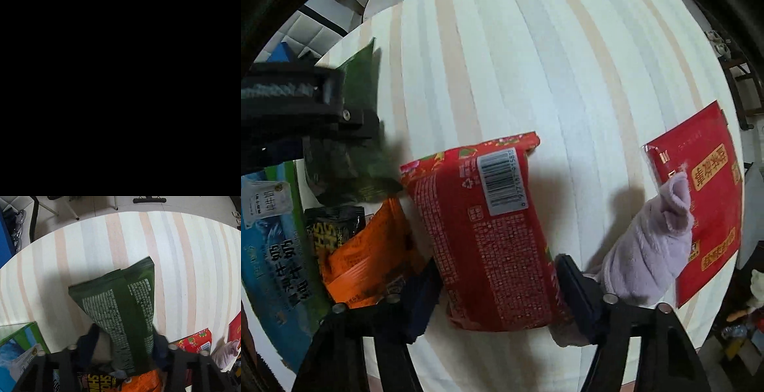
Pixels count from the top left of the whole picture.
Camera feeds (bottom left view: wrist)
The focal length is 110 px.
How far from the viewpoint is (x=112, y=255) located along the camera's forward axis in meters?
0.104

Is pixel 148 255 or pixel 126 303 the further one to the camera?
pixel 148 255

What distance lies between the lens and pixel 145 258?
4.11 inches

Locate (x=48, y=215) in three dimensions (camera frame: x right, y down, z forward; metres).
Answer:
(-0.683, -0.742, 0.674)

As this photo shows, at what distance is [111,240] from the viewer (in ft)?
0.332

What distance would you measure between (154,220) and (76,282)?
10.6cm

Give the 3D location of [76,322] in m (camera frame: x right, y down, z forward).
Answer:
(-0.050, 0.033, 0.117)

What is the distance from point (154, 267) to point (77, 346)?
4.05 inches

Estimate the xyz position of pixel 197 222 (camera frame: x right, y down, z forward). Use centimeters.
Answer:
(9.8, -9.2, 9.4)

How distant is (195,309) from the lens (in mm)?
115

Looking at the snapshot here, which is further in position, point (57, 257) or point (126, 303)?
point (57, 257)

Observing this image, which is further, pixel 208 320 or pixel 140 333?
pixel 208 320

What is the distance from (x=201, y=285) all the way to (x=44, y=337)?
0.218 meters

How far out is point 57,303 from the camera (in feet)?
0.370

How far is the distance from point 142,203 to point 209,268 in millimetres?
933

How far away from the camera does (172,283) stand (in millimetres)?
109

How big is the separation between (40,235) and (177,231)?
1.113 metres

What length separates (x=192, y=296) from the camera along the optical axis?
0.111 metres

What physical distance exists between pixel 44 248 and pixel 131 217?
0.344 ft

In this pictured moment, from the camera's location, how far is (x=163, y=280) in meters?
0.108

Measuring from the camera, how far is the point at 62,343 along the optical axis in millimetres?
123
